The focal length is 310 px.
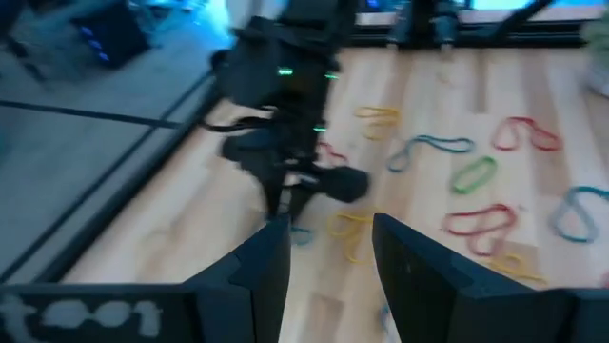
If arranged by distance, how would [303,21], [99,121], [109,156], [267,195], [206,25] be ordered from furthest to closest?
[206,25]
[99,121]
[109,156]
[267,195]
[303,21]

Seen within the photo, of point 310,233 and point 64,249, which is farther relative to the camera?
point 64,249

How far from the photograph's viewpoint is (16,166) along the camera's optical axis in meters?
2.172

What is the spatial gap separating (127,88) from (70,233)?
5.098 feet

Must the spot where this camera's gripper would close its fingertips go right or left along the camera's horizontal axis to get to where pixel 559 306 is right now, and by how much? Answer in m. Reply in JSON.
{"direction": "right", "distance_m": 0.021}

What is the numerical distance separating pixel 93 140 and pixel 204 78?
0.952 m

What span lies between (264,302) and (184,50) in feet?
11.444

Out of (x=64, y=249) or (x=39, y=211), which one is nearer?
(x=64, y=249)

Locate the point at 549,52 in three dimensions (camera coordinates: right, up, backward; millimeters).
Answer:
(446, 223, -559)

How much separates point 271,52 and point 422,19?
1.583ft

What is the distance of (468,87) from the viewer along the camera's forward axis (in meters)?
0.530

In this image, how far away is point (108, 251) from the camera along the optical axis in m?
0.421

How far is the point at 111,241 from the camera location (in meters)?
0.432

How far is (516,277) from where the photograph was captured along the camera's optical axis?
30.8cm

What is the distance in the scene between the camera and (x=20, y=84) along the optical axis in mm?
3171

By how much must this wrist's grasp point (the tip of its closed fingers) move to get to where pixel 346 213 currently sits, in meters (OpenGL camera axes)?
(0.042, -0.031, -0.286)

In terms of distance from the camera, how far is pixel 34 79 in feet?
10.456

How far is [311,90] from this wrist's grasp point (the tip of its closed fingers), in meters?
0.223

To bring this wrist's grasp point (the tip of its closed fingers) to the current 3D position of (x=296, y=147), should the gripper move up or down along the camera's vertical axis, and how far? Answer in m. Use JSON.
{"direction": "up", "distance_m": 0.047}

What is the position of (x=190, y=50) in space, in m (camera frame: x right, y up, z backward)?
(-1.142, 1.220, -3.026)

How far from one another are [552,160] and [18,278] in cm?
213.2

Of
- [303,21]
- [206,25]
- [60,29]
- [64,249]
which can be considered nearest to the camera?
[303,21]

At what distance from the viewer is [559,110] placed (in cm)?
45.5

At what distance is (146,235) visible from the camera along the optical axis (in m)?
0.428

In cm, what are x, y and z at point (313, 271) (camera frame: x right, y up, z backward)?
(0.8, -11.0, -35.2)

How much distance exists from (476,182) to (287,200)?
0.243 meters

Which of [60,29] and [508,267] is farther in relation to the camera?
[60,29]
